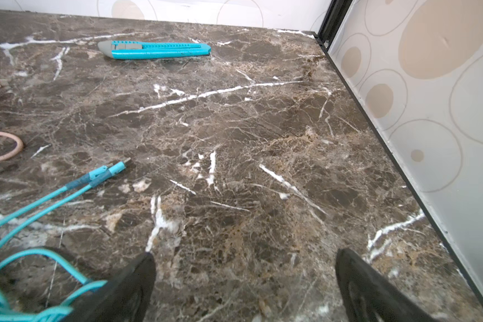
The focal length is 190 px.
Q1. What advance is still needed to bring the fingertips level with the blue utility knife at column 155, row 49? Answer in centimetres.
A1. Moving straight along its axis, the tool tip reaches the level of the blue utility knife at column 155, row 49 after 25.3 centimetres.

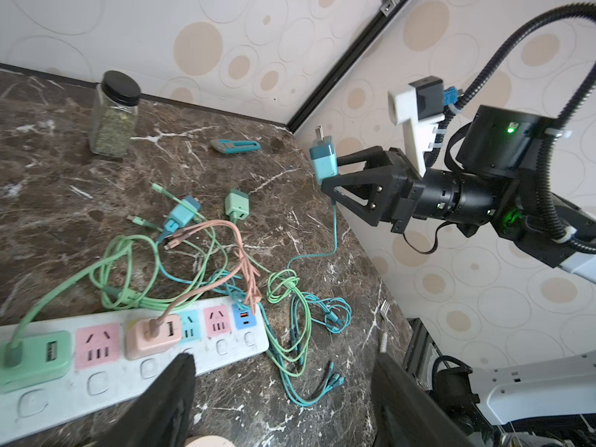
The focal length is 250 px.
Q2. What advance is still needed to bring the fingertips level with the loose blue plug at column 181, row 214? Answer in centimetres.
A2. Moving straight along its axis, the tool tip reaches the level of the loose blue plug at column 181, row 214 after 26.2 centimetres.

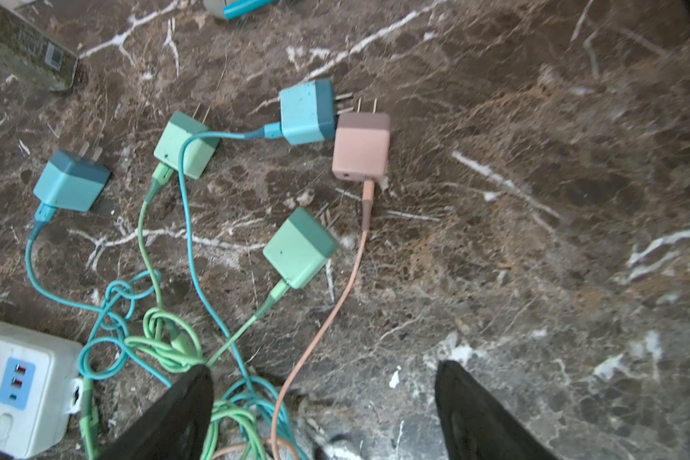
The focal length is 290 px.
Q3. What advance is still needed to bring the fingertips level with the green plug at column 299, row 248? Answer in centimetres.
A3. Moving straight along its axis, the tool tip reaches the level of the green plug at column 299, row 248 after 11.8 centimetres.

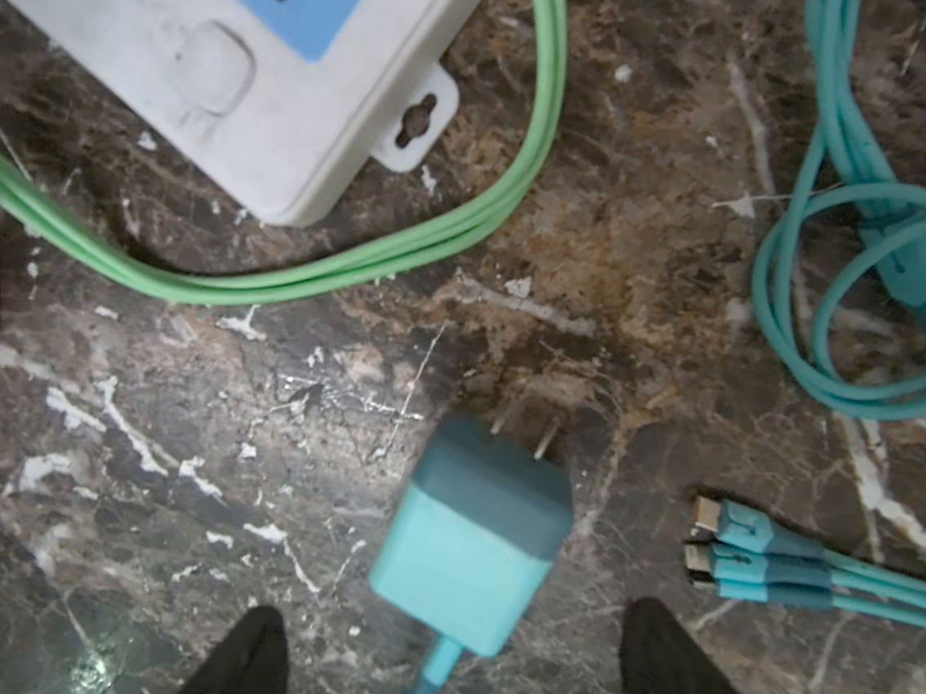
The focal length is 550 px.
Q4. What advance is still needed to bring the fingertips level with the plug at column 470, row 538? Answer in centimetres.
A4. Moving straight along its axis, the tool tip reaches the level of the plug at column 470, row 538 after 3.6 centimetres.

